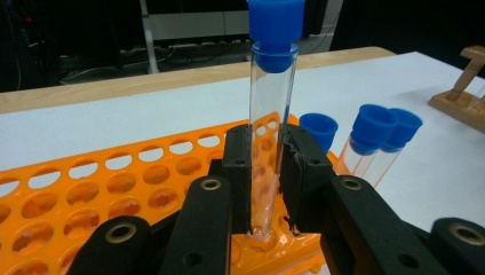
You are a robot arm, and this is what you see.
Give me the range from the camera to the blue stopper at <376, 120>. Use centimetres. Answer in a sentence.
It's roughly 10.9 centimetres from the lens.
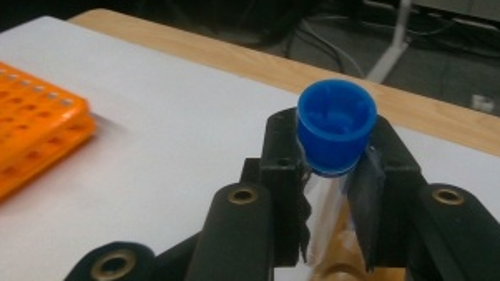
Give me the range from the camera to the blue cap at <336, 110>. Use centimetres. Answer in a sentence.
It's roughly 9.0 centimetres from the lens.
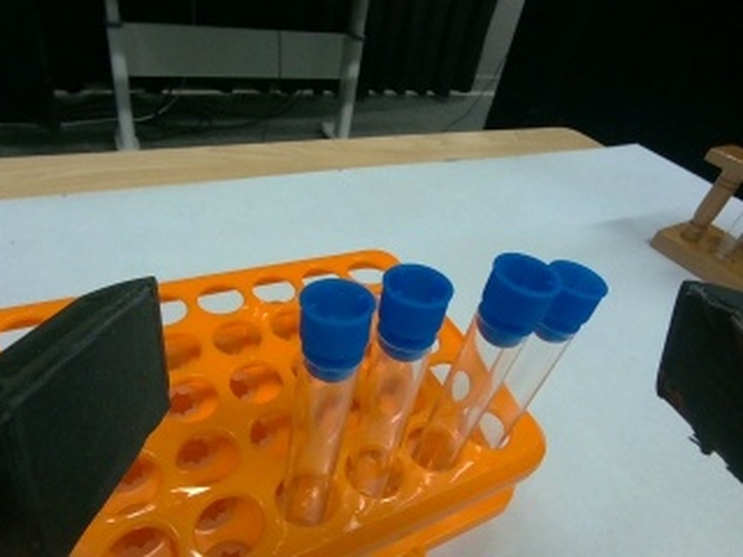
Give me the range from the camera to the orange rack at <191, 504>. Use centimetres. Answer in a sentence.
It's roughly 13.8 centimetres from the lens.
